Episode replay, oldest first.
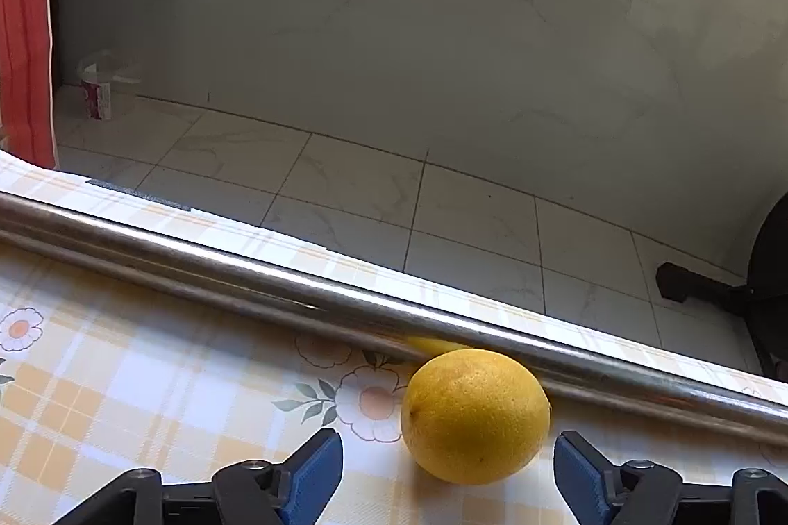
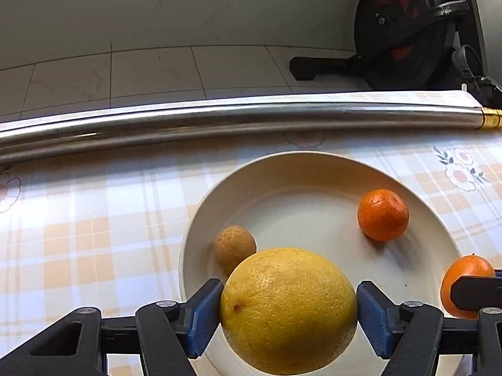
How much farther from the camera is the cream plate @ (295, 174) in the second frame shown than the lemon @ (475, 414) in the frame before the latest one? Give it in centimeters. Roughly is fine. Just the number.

8

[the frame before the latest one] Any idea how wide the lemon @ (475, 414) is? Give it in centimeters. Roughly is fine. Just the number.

6

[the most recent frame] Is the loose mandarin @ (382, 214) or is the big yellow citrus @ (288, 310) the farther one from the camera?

loose mandarin

